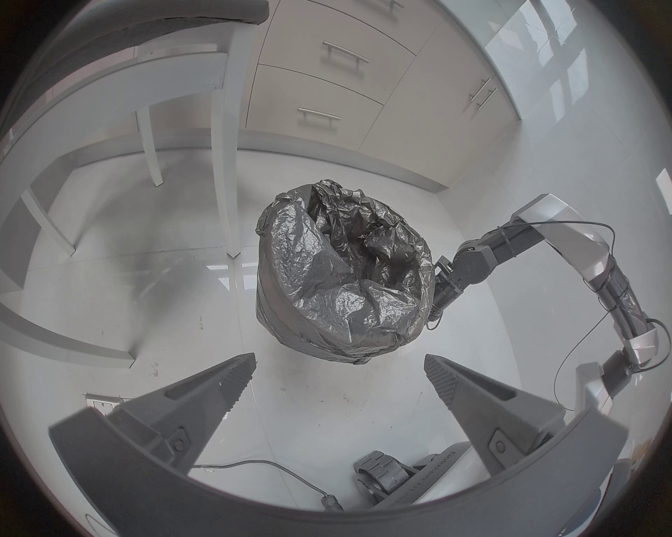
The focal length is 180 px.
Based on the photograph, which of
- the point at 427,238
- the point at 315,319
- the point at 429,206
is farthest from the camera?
the point at 429,206

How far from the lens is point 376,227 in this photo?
0.285 meters

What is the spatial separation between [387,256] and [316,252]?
14.2 cm

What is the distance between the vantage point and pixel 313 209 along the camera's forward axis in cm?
23.6

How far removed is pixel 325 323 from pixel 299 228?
9.1 centimetres

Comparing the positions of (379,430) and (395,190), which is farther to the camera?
(395,190)

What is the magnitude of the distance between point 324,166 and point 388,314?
0.763 m

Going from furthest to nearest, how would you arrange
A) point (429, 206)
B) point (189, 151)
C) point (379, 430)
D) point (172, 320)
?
1. point (429, 206)
2. point (189, 151)
3. point (379, 430)
4. point (172, 320)

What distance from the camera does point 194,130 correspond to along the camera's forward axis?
1.435 feet

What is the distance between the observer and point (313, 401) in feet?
1.067

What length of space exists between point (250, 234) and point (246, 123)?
0.400m

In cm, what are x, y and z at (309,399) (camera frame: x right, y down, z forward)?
(-5.3, 27.2, 32.4)

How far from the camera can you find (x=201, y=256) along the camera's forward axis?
367mm

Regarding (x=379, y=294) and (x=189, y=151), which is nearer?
(x=379, y=294)

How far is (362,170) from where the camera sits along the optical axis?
0.863 meters

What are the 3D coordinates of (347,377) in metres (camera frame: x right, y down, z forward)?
(0.026, 0.249, 0.378)

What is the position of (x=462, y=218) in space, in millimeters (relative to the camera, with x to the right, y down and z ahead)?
(843, -337, 1025)

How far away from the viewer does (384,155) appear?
29.08 inches

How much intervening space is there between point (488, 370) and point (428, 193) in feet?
3.655

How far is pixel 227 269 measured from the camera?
1.253 ft

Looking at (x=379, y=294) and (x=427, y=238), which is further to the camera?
(x=427, y=238)

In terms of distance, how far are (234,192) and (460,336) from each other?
2.746 ft

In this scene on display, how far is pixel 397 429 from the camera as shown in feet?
1.158
